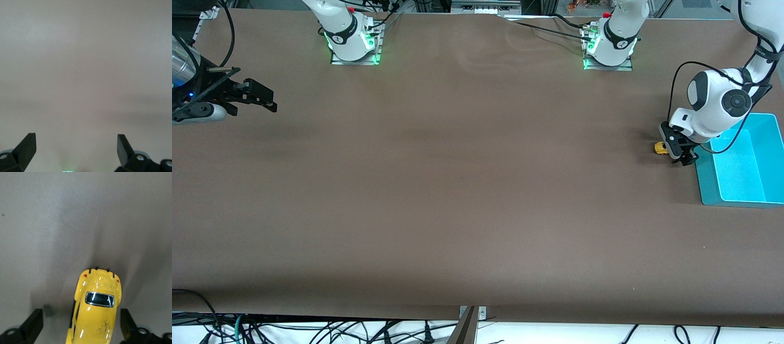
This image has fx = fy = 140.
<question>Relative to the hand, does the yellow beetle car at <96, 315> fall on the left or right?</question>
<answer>right</answer>
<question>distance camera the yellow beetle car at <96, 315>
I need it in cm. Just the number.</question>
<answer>11.9</answer>
